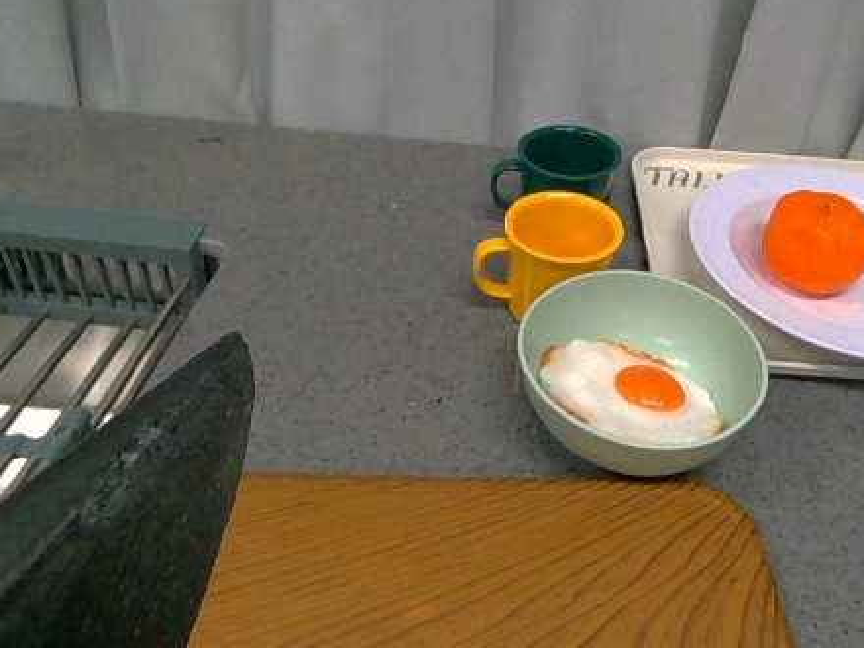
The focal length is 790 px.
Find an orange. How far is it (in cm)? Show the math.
Pixel: (819, 238)
Edge pixels: (801, 292), (834, 195)
Size in pixels = √((834 - 801)² + (292 - 195)²) = 102 px
Actual size ≈ 7.1 cm
Depth = focal length · actual size / size in pixels = 790 · 7.1 / 102 = 55.0 cm
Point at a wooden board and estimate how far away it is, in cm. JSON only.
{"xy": [348, 576], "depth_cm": 35.2}
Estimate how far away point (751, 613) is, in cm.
34.8
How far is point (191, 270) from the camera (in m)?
0.58
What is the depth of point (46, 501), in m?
0.07
